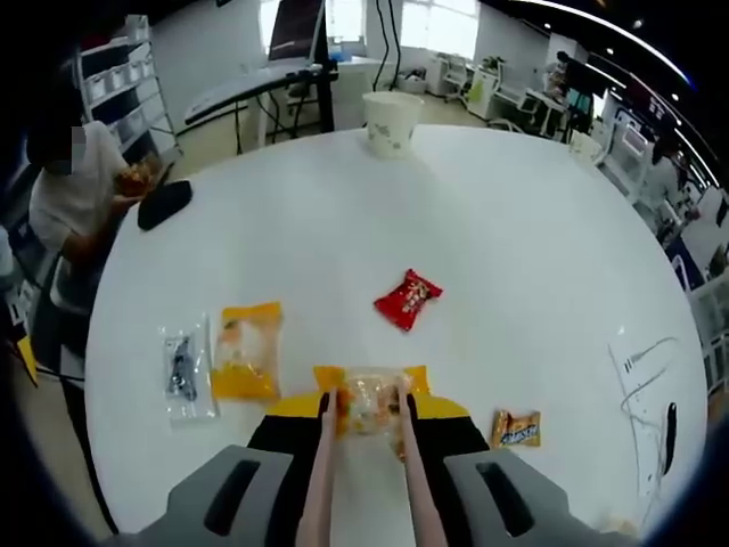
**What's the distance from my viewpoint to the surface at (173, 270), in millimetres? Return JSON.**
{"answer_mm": 189}

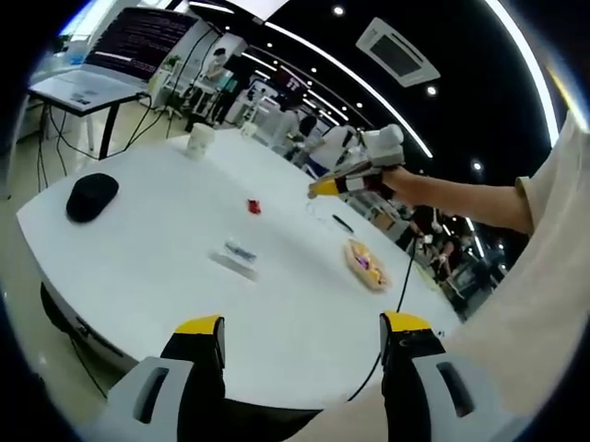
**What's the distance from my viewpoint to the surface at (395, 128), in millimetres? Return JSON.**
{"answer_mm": 290}

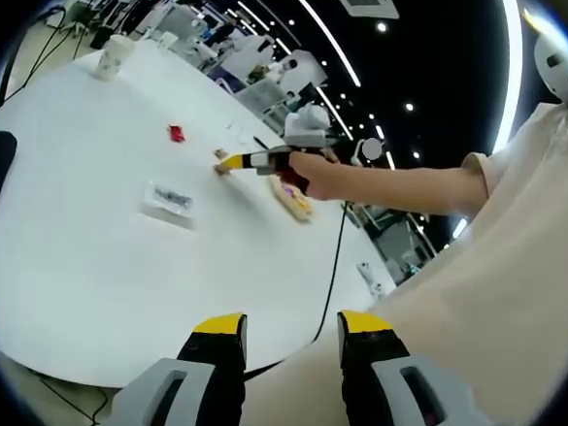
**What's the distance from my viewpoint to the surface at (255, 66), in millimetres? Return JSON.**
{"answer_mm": 1991}

